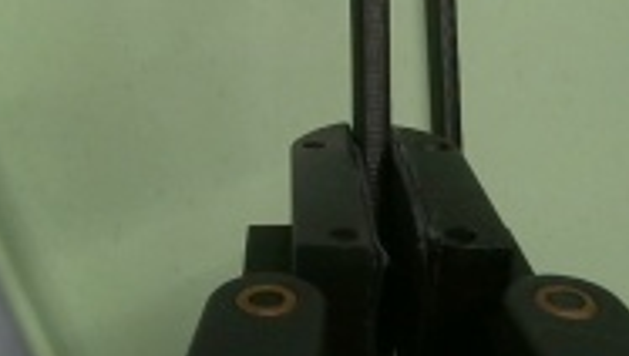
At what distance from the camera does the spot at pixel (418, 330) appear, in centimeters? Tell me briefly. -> The depth of the spot at pixel (418, 330) is 8.2 cm.
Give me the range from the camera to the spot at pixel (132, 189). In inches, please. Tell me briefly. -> The depth of the spot at pixel (132, 189) is 5.3 in.
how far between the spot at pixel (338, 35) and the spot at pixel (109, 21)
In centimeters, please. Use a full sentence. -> The actual distance between the spot at pixel (338, 35) and the spot at pixel (109, 21) is close to 4.9 cm.
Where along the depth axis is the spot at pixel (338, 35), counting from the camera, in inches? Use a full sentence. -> From the viewpoint of this photo, the spot at pixel (338, 35) is 6.3 in away.
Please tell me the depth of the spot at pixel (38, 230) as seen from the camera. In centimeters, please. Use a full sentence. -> From the viewpoint of this photo, the spot at pixel (38, 230) is 12.5 cm away.
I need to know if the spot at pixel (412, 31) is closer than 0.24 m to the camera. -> Yes.
